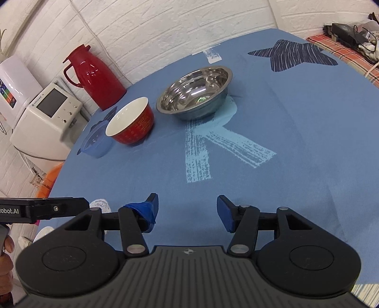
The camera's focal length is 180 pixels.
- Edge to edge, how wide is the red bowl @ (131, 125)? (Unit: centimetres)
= 9.2
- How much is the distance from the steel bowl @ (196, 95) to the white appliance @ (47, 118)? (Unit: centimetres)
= 65.6
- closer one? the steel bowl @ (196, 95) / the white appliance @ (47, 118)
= steel bowl
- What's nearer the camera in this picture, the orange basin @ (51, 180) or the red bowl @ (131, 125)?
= red bowl
